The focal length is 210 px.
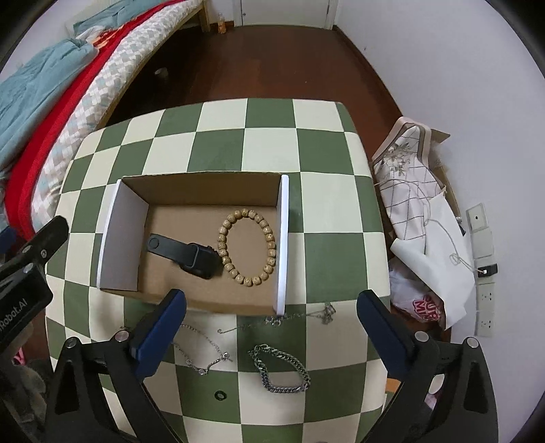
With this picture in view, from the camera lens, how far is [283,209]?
0.17m

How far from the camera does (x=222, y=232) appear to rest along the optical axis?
0.765 feet

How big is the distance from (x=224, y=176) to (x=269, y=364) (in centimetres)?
20.3

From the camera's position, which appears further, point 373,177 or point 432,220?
point 373,177

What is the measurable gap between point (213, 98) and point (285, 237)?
105.5 cm

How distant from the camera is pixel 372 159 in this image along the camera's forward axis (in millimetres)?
652

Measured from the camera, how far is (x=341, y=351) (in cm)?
20.4

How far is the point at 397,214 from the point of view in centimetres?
55.2

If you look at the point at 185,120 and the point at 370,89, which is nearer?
the point at 185,120

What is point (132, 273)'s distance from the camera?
210mm

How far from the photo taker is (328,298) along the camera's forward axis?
0.22 meters

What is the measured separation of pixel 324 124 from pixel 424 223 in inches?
18.06

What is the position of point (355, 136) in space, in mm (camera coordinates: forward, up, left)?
(287, 150, -132)

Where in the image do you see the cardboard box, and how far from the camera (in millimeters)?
(204,185), 203 millimeters

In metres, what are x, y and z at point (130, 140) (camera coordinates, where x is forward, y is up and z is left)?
(0.283, 0.161, 0.246)

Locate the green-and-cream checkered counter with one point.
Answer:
(269, 149)

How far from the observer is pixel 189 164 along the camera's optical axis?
0.27 meters

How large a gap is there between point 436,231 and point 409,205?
126 mm

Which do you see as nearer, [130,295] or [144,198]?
[130,295]
